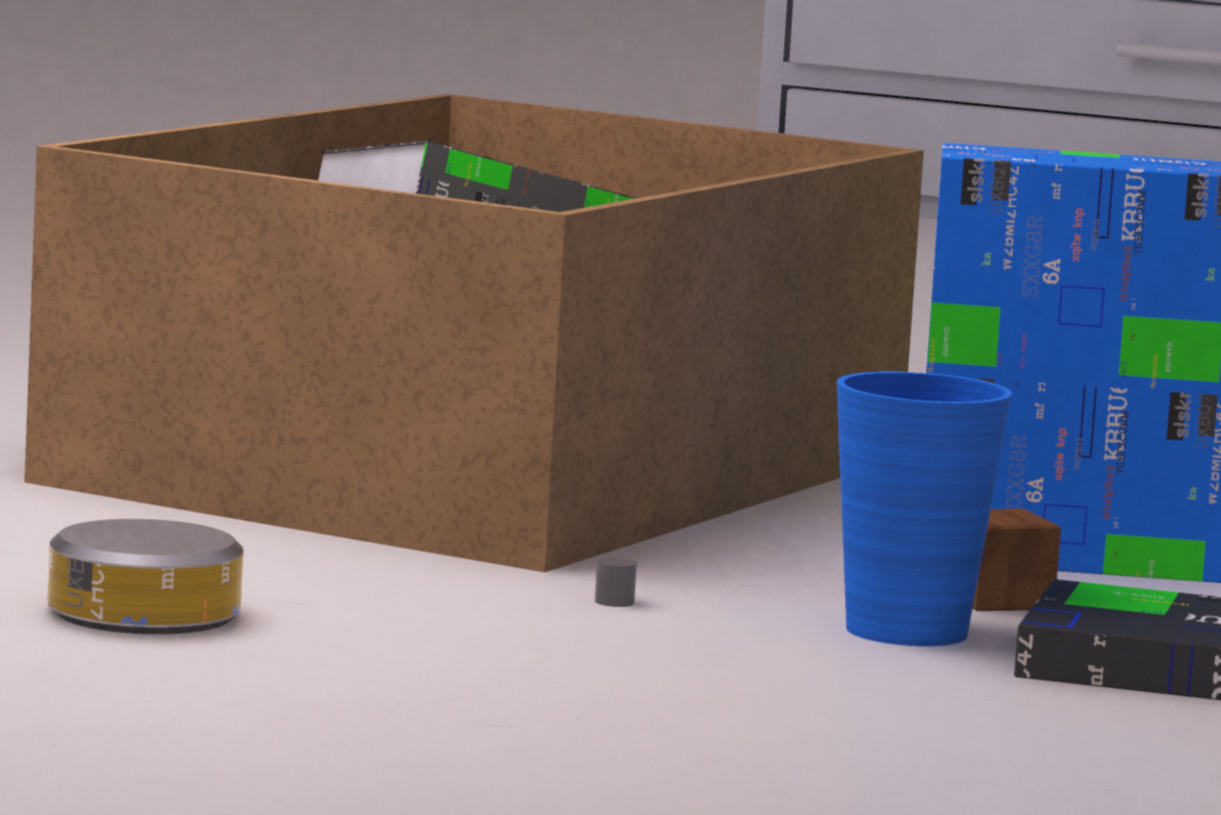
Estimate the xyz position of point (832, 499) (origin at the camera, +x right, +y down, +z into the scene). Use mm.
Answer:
(115, 48, 2361)

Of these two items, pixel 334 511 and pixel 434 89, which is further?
pixel 434 89

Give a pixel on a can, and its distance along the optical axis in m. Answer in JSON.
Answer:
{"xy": [145, 575], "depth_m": 1.959}

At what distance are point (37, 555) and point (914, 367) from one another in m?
0.825

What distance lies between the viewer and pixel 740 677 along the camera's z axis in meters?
1.954

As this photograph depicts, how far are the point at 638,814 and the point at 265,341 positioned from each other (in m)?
0.543

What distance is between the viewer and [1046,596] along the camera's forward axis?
203.9cm

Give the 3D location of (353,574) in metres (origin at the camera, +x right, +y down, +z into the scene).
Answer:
(-0.120, 0.077, 2.113)

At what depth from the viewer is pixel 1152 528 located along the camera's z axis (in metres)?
2.206

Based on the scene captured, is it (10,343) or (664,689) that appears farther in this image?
(10,343)

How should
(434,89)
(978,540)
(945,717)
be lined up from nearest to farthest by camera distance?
(945,717), (978,540), (434,89)

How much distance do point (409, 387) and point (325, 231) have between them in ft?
0.282

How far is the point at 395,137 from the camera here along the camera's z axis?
2541 mm

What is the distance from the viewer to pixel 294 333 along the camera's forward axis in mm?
2191

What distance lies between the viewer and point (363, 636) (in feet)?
6.525

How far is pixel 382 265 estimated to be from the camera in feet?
7.095

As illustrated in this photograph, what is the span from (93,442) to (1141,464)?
517 mm

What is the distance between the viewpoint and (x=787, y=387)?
2348mm
